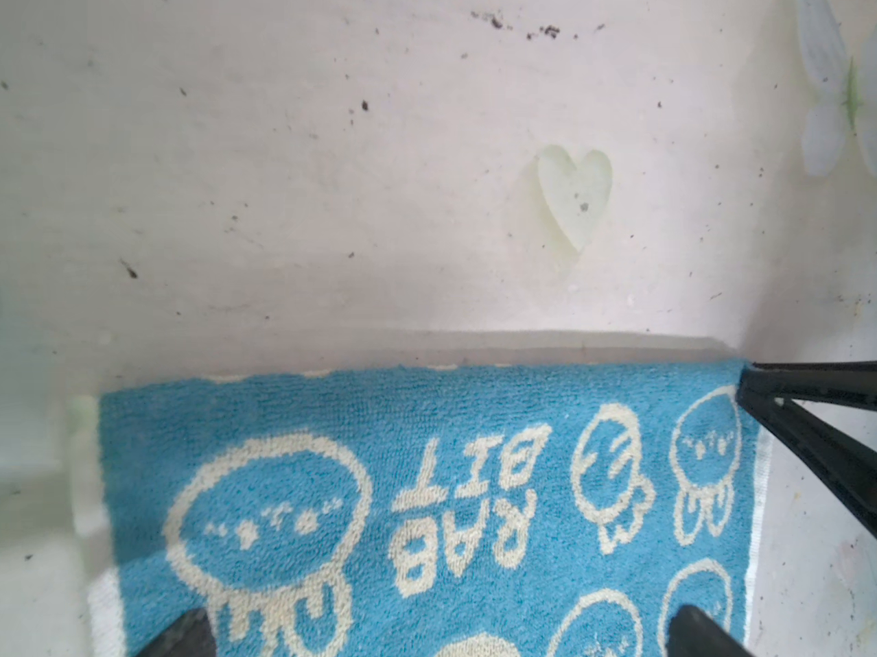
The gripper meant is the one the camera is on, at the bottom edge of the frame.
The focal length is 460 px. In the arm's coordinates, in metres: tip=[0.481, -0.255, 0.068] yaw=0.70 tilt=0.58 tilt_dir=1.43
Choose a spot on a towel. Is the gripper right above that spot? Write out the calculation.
Towel: at (444, 520)
Where the gripper would land: (367, 542)
Offset right in the image ≈ 0.025 m
Offset up in the image ≈ 0.002 m
Image right, in the arm's axes = (cos(yaw), sin(yaw)) = (cos(0.70), sin(0.70)) = (0.765, 0.644)
Image up, in the arm's axes = (-sin(yaw), cos(yaw)) = (-0.644, 0.765)
Move = offset right × image right + offset up × image up = 0.025 × (0.765, 0.644) + 0.002 × (-0.644, 0.765) = (0.018, 0.018) m
Goal = tip + move = (0.481, -0.255) + (0.018, 0.018) = (0.499, -0.237) m
Length of the move = √(0.018² + 0.018²) = 0.025 m
Lined up (within 0.02 m)? 0.025 ≥ 0.02, so no
